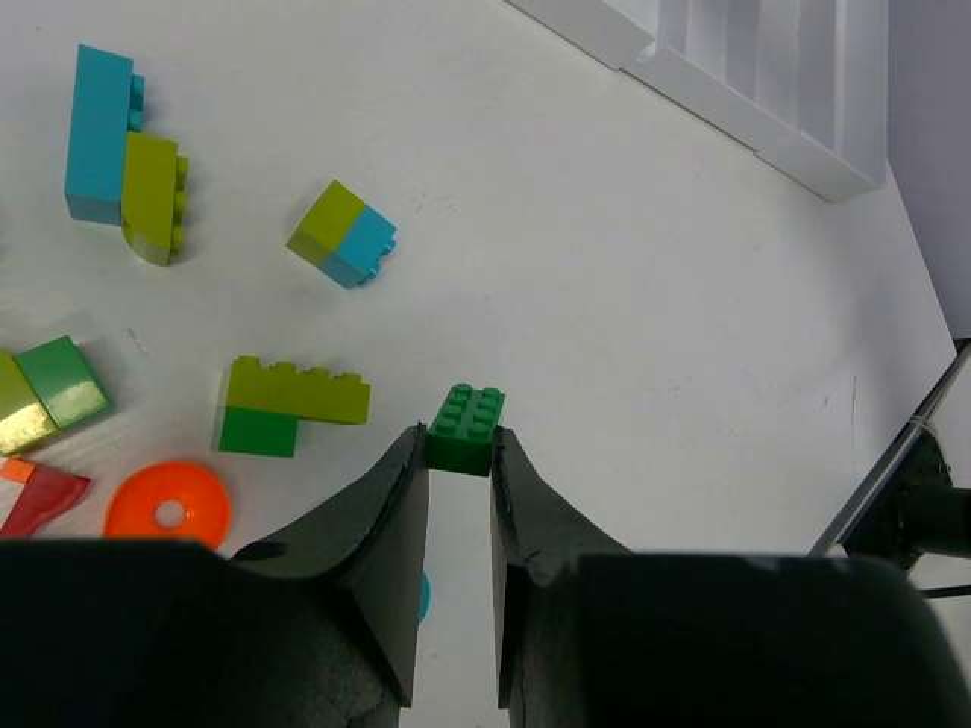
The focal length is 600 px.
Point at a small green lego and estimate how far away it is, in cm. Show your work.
Location: (251, 431)
Edge pixels: (221, 428), (296, 437)
Size in the image = √((296 − 221)² + (437 − 428)²) = 76 px
Physical size ≈ 3.1 cm
Depth = focal length × physical size ÷ size in the image = 600 × 3.1 ÷ 76 = 24.5 cm
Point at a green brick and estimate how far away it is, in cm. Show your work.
Location: (460, 433)
Edge pixels: (433, 422), (493, 434)
Size in the image = √((493 − 433)² + (434 − 422)²) = 61 px
Physical size ≈ 1.4 cm
Depth = focal length × physical size ÷ size in the image = 600 × 1.4 ÷ 61 = 13.8 cm
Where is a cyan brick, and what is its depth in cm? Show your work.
Location: (109, 91)
Edge pixels: (96, 221), (113, 54)
Size in the image = √((113 − 96)² + (221 − 54)²) = 168 px
Physical size ≈ 6.9 cm
Depth = focal length × physical size ÷ size in the image = 600 × 6.9 ÷ 168 = 24.6 cm
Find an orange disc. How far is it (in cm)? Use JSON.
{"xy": [187, 484], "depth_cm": 25.4}
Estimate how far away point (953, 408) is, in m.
0.647
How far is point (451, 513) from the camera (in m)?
0.091
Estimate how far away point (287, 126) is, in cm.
30.8
